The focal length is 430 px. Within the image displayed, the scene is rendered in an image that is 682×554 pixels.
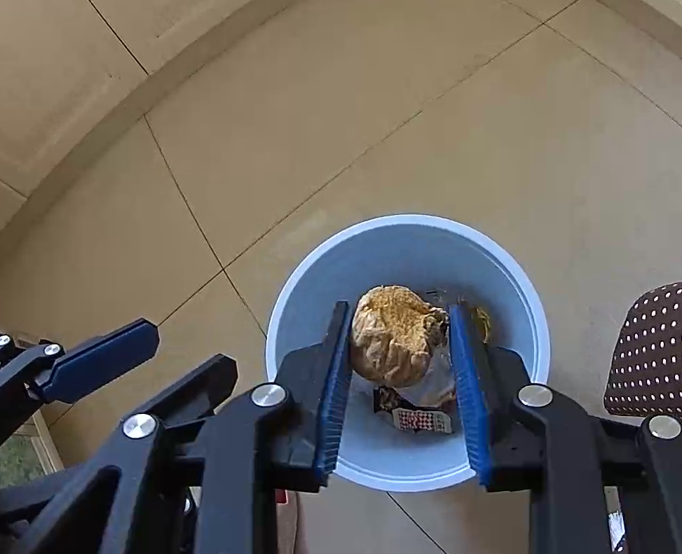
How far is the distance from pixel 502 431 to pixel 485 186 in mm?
617

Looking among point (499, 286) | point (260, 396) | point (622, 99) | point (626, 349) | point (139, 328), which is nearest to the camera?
point (260, 396)

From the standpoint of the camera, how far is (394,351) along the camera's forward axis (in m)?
0.109

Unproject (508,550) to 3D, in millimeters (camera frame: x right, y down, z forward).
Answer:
(210, 394, 482)

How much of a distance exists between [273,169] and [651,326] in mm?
645

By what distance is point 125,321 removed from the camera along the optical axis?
2.430 ft

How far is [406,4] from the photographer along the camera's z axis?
78.5cm

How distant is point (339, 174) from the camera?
70.4 cm

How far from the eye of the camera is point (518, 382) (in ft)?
0.272

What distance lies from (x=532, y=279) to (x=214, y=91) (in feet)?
2.399

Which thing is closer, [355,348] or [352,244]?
[355,348]

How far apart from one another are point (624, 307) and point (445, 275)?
0.999ft

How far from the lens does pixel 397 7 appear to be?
0.789 m

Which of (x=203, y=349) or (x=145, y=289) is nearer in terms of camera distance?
(x=203, y=349)

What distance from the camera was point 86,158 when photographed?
2.831ft

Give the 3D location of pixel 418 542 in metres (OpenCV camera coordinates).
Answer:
(0.092, 0.379, 0.520)

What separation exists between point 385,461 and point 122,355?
0.290 m

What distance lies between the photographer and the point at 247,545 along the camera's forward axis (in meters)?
0.049

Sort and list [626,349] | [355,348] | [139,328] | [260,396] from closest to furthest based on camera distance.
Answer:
[260,396] < [355,348] < [139,328] < [626,349]

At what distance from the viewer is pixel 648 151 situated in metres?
0.567

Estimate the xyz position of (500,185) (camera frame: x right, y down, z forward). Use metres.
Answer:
(0.246, -0.139, 0.625)

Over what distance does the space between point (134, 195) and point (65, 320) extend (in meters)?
0.309

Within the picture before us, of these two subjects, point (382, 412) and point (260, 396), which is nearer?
point (260, 396)
